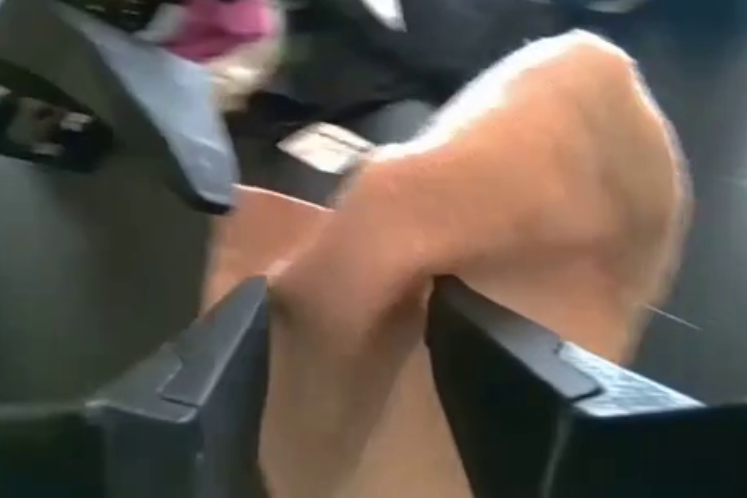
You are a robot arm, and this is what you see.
Along the tool axis, the small white paper tag at (327, 147) sits beyond the tool tip by 23.8 cm.
